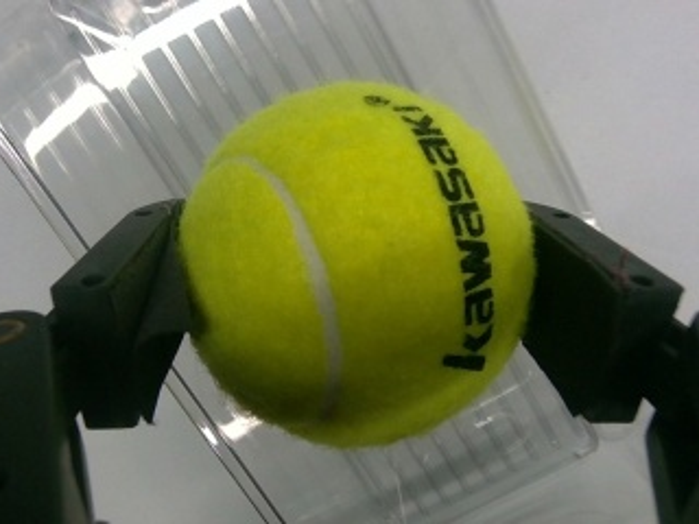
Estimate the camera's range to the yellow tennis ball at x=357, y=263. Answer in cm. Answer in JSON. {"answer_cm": 5.7}
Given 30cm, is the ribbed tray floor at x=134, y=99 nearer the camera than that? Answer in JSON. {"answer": true}
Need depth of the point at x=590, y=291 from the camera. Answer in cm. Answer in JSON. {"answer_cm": 7.7}
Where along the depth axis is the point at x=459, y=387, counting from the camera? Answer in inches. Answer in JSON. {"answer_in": 2.6}
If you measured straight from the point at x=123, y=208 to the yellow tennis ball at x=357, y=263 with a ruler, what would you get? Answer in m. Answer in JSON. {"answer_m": 0.137}
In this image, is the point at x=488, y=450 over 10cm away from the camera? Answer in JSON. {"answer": true}
